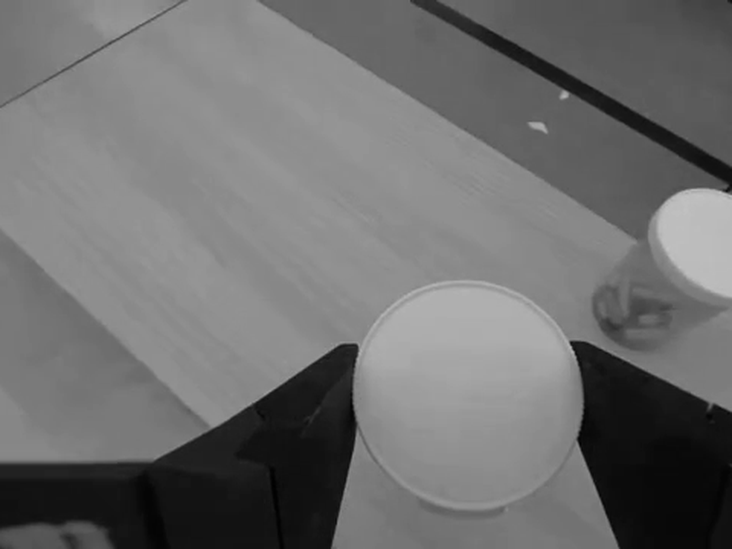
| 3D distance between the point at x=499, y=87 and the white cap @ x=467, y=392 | 160 cm |
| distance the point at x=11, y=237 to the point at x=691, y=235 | 29 cm |
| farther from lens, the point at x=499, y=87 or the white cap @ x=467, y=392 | the point at x=499, y=87 |
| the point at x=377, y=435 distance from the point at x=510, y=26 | 186 cm |
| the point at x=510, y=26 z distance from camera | 165 cm |
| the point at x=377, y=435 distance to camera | 9 cm |
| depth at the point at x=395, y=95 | 28 cm |
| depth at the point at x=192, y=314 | 22 cm |
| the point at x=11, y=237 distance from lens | 24 cm |
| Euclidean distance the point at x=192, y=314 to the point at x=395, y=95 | 16 cm |
